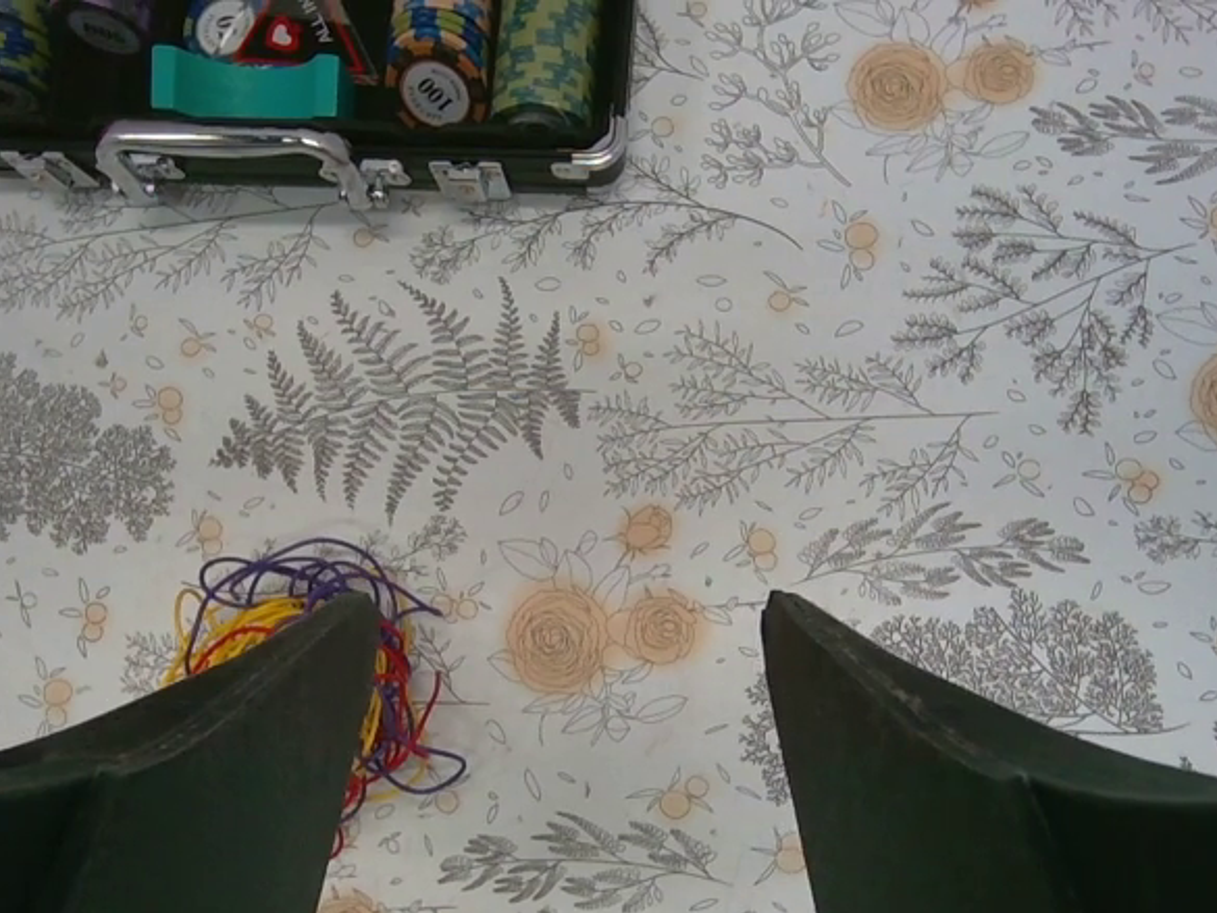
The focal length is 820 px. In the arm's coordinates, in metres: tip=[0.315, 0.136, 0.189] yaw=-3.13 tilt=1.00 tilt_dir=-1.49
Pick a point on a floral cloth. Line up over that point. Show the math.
Floral cloth: pixel (881, 348)
Spot straight below the gripper: (621, 613)
Offset right in the picture ~ 0.104 m
Offset up in the picture ~ 0.104 m
Picture right, in the arm's axes = (cos(yaw), sin(yaw)) = (cos(-3.13), sin(-3.13)) = (-1.000, -0.012)
Picture up, in the arm's axes = (-sin(yaw), cos(yaw)) = (0.012, -1.000)
Move = offset right * picture right + offset up * picture up = 0.104 * (-1.000, -0.012) + 0.104 * (0.012, -1.000) = (-0.103, -0.105) m
New position = tip + move = (0.315, 0.136) + (-0.103, -0.105) = (0.212, 0.031) m
Distance to move = sqrt((-0.103)**2 + (-0.105)**2) = 0.147 m
Already lined up (within 0.02 m)? 0.147 >= 0.02, so no
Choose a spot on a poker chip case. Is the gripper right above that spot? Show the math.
Poker chip case: pixel (464, 98)
Spot straight below the gripper: (621, 613)
Offset right in the picture ~ -0.058 m
Offset up in the picture ~ 0.201 m
Picture right, in the arm's axes = (cos(yaw), sin(yaw)) = (cos(-3.13), sin(-3.13)) = (-1.000, -0.012)
Picture up, in the arm's axes = (-sin(yaw), cos(yaw)) = (0.012, -1.000)
Move = offset right * picture right + offset up * picture up = -0.058 * (-1.000, -0.012) + 0.201 * (0.012, -1.000) = (0.060, -0.200) m
New position = tip + move = (0.315, 0.136) + (0.060, -0.200) = (0.375, -0.064) m
Distance to move = sqrt(0.060**2 + (-0.200)**2) = 0.209 m
Lined up (within 0.02 m)? 0.209 >= 0.02, so no
